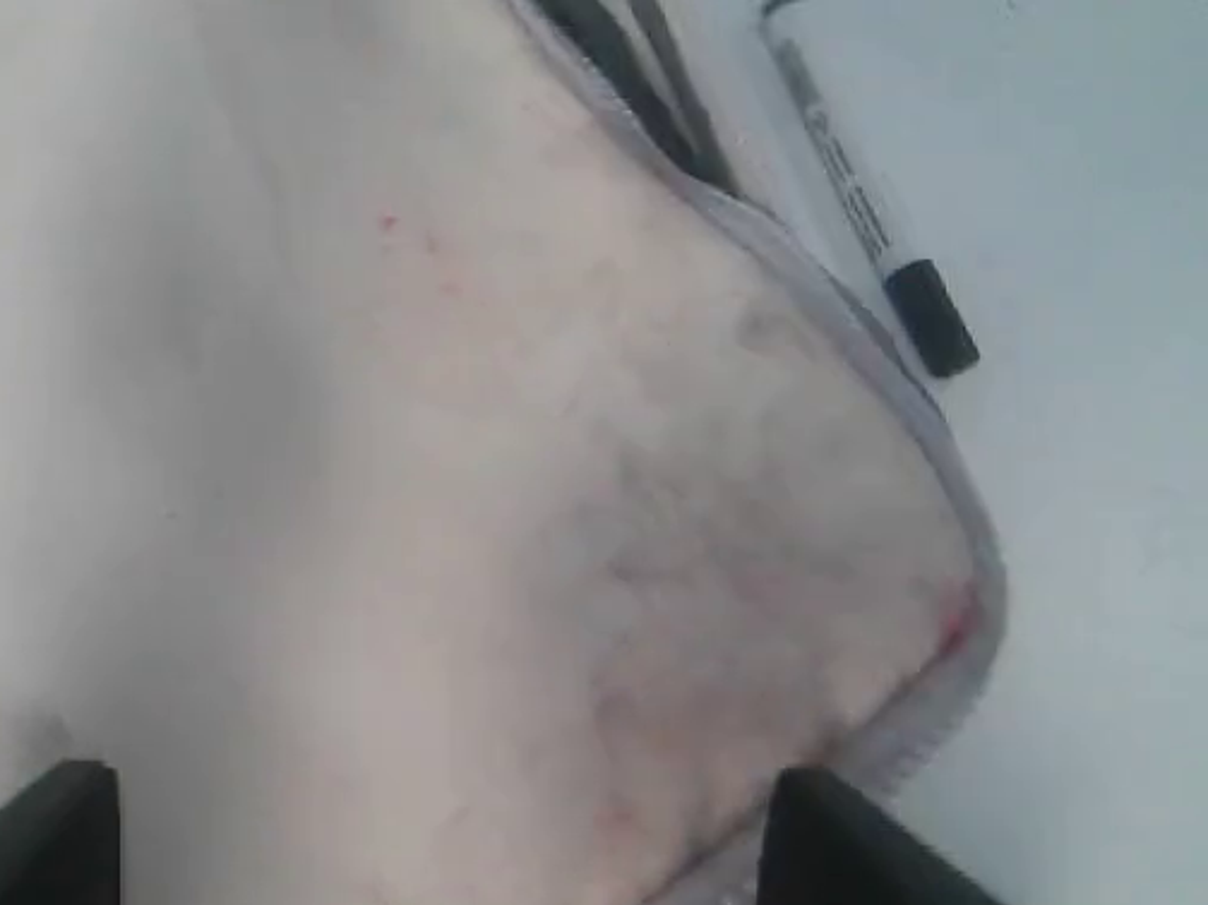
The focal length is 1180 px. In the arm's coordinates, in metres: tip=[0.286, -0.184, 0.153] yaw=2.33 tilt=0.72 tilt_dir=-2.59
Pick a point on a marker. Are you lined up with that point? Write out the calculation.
Marker: pixel (860, 202)
Going straight down, the gripper lands at: (320, 898)
Gap right in the picture ≈ 0.145 m
Gap up in the picture ≈ 0.188 m
Picture right, in the arm's axes = (cos(yaw), sin(yaw)) = (cos(2.33), sin(2.33)) = (-0.688, 0.725)
Picture up, in the arm's axes = (-sin(yaw), cos(yaw)) = (-0.725, -0.688)
Move = gap right · picture right + gap up · picture up = 0.145 · (-0.688, 0.725) + 0.188 · (-0.725, -0.688) = (-0.236, -0.024) m
Target = tip + move = (0.286, -0.184) + (-0.236, -0.024) = (0.050, -0.208) m
Length of the move = √((-0.236)² + (-0.024)²) = 0.237 m
Lined up (within 0.02 m)? 0.237 ≥ 0.02, so no
